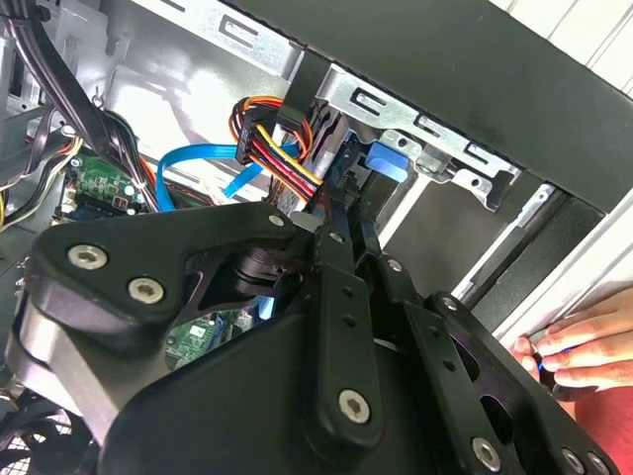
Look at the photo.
Prompt: Depth check: which is nearer the camera, the spot at (278,400) or the disk at (383,164)? Reply in plain English.
Response: It's the spot at (278,400).

Prompt: distance camera the spot at (406,191)
Report lengths in inches. Reply in plain English.
Response: Close to 6.6 inches.

Prompt: What's the camera-distance offset of the coloured power plug at (281,158) beyond the spot at (450,358)? Report lengths in inches. Reply in plain English.
Response: 2.7 inches behind.

Prompt: Looking at this photo, is the spot at (555,306) farther from the camera than the spot at (463,414)? (Y/N)
Response: Y

Prompt: So is the spot at (371,390) further from the camera than 6 inches, would you say? (Y/N)
Response: N

Prompt: Say how far the coloured power plug at (281,158) is from the disk at (383,164). Report lengths in inches. Reply in plain English.
Response: 1.6 inches or so.

